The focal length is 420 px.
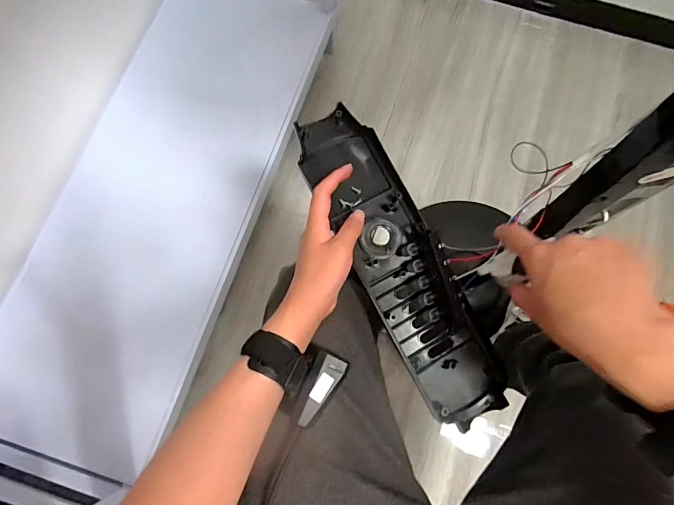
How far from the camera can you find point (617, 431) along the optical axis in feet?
1.23

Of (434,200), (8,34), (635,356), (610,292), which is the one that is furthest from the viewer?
(434,200)

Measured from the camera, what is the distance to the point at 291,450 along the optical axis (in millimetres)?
386

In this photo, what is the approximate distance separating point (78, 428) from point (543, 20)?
4.870 feet

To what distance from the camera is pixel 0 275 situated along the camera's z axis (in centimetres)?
85.0

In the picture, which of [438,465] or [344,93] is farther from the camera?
[344,93]

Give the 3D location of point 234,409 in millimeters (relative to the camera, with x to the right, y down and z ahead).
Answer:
(-81, 125, 338)

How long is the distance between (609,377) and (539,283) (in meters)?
0.07

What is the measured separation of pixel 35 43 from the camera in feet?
2.73

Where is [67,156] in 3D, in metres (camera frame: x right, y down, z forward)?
(-0.590, -0.212, 0.949)

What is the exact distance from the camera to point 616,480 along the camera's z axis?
363mm

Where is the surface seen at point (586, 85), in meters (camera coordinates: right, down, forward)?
(0.675, -0.452, 1.104)

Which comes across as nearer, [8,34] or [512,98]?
[8,34]

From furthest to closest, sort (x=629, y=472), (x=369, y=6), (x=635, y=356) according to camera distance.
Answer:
(x=369, y=6), (x=629, y=472), (x=635, y=356)

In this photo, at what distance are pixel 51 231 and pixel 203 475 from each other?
74.1cm

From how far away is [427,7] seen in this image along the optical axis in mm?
1209

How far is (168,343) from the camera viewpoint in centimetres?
82.3

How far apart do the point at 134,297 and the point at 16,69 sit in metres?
0.48

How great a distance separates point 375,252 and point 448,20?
1.04 meters

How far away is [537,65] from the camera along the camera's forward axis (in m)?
1.11

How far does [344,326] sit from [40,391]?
676 mm

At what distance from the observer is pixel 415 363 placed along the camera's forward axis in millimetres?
441

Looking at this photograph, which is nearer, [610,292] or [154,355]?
[610,292]
